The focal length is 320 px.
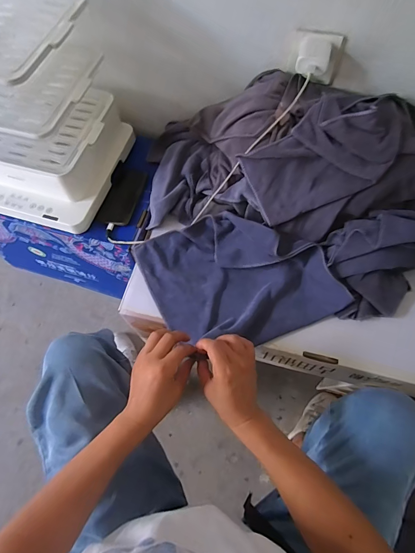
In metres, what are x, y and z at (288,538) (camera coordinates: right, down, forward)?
(0.114, 0.369, 0.447)

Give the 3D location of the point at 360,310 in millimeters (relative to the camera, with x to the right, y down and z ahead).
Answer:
(281, 63, 584)

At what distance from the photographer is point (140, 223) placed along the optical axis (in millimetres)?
715

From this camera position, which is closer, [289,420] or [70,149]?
[70,149]

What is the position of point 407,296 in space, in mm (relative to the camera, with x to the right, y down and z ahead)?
(384, 38, 612)

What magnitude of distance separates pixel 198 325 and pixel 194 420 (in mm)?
411

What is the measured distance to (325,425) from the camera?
1.686 ft

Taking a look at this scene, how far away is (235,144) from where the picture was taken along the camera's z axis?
0.610m

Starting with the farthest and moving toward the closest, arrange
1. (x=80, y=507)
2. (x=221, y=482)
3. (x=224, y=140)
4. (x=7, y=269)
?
(x=7, y=269) > (x=221, y=482) > (x=224, y=140) > (x=80, y=507)

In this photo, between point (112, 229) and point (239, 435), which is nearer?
point (239, 435)

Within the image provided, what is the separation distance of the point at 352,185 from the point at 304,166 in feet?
0.286

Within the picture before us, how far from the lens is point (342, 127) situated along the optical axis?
20.76 inches

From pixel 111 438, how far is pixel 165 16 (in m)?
0.708

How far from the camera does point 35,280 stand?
3.490 ft

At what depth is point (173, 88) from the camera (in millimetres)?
697

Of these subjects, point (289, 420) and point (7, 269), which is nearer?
point (289, 420)

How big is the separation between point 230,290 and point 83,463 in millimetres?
365

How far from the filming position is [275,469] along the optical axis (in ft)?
1.255

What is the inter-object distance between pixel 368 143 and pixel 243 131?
0.721 feet

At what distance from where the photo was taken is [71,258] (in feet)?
2.740

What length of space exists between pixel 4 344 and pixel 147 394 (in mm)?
767

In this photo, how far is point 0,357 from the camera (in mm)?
949

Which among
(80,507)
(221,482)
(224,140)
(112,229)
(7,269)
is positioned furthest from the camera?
(7,269)
